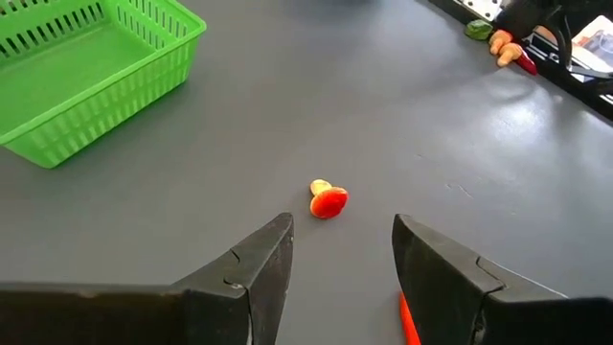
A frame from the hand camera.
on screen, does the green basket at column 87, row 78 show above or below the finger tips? above
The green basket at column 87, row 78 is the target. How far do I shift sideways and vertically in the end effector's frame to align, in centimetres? left by 18.4, up by 4.5
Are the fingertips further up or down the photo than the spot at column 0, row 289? up
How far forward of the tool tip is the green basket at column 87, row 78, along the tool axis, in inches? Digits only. 6.1
